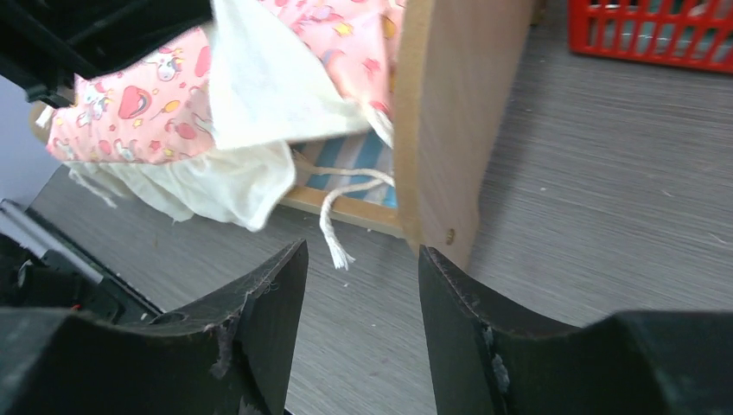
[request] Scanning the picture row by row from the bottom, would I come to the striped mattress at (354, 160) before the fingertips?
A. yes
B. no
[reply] B
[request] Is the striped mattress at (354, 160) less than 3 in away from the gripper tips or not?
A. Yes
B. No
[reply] B
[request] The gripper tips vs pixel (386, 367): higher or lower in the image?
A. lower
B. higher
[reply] B
